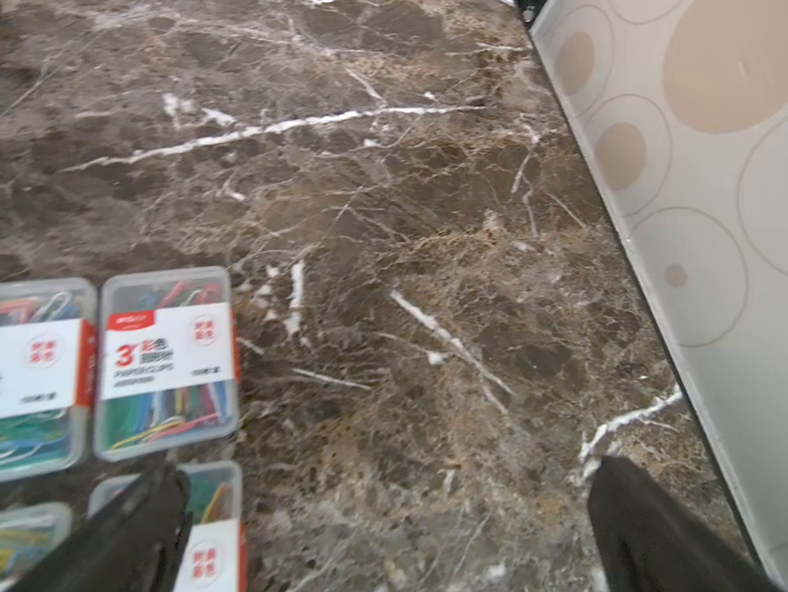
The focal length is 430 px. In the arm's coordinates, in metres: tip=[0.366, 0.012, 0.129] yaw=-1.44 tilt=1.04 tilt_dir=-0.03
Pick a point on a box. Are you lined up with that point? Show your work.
Box: pixel (169, 350)
Going straight down, the gripper lands at: (322, 502)
Error right in the picture: about -0.072 m
Error up in the picture: about 0.049 m
Picture right, in the arm's axes = (cos(yaw), sin(yaw)) = (cos(-1.44), sin(-1.44)) = (0.130, -0.991)
Picture up, in the arm's axes = (-sin(yaw), cos(yaw)) = (0.991, 0.130)
Move = error right * picture right + error up * picture up = -0.072 * (0.130, -0.991) + 0.049 * (0.991, 0.130) = (0.039, 0.078) m
Goal = tip + move = (0.366, 0.012) + (0.039, 0.078) = (0.405, 0.090) m
Distance to move = sqrt(0.039^2 + 0.078^2) = 0.087 m
Lined up (within 0.02 m)? 0.087 >= 0.02, so no
